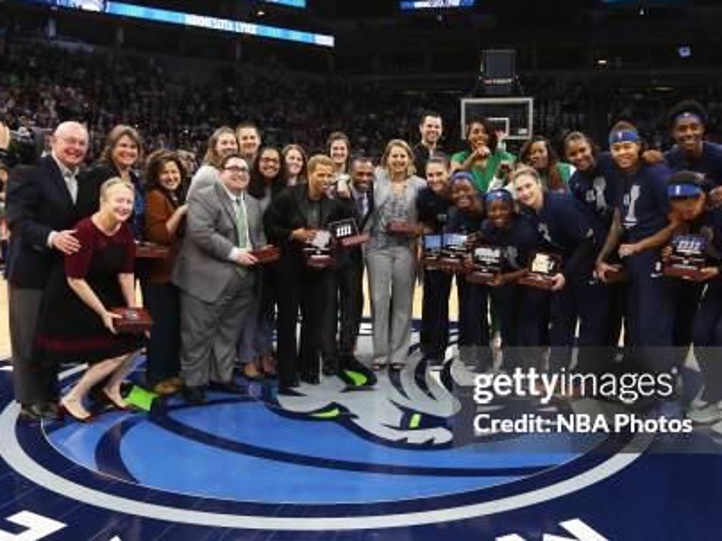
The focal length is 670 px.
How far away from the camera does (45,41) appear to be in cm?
2483

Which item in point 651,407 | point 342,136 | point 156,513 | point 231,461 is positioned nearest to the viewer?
point 156,513

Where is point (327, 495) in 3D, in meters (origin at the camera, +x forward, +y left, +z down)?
(2.98, 0.15, 1.00)

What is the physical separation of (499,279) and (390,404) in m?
1.07

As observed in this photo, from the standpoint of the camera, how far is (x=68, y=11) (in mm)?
24536

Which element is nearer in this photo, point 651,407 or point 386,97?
point 651,407

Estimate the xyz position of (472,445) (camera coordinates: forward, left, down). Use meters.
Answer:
(3.61, -0.60, 0.94)

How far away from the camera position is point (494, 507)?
9.34ft

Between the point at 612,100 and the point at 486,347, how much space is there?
1014 inches

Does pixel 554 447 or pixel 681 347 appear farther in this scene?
pixel 681 347

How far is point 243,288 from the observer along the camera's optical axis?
4483 millimetres

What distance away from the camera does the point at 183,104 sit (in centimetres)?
2604

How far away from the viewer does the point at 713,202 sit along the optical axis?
3.71 meters

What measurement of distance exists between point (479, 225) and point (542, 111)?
2394cm

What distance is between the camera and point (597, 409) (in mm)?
4138

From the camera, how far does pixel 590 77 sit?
28.4 m

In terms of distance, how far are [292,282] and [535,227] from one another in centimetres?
167

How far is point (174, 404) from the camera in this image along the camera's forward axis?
4.29 m

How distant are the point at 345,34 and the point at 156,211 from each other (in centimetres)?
2765

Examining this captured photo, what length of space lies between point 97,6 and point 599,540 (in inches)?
1061

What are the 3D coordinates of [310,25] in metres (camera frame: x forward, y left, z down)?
(29.31, 2.21, -10.59)

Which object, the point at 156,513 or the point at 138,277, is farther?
the point at 138,277

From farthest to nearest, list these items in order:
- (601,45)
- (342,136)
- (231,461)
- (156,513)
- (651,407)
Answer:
1. (601,45)
2. (342,136)
3. (651,407)
4. (231,461)
5. (156,513)
